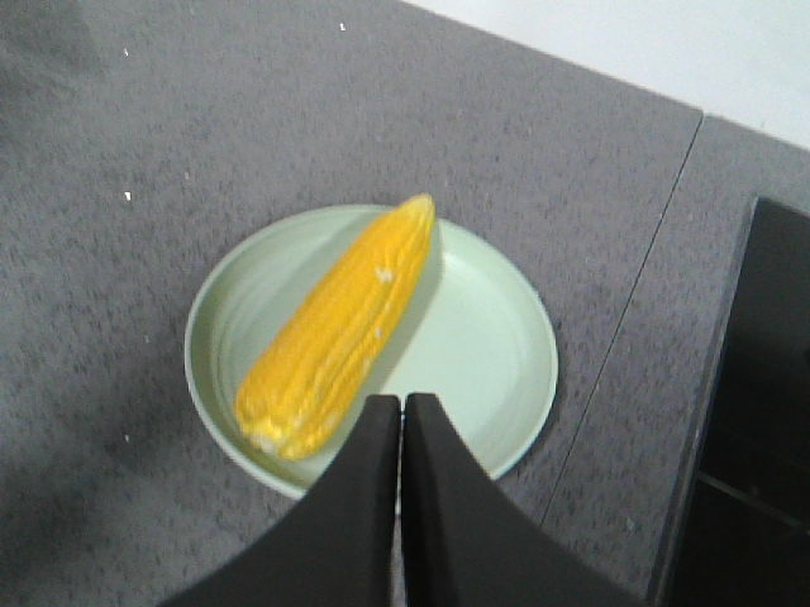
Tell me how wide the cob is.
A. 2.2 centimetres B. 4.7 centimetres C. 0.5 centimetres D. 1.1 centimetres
B. 4.7 centimetres
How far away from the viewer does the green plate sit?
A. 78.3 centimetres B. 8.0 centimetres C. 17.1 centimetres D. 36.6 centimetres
D. 36.6 centimetres
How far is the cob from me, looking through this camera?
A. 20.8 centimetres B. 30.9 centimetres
B. 30.9 centimetres
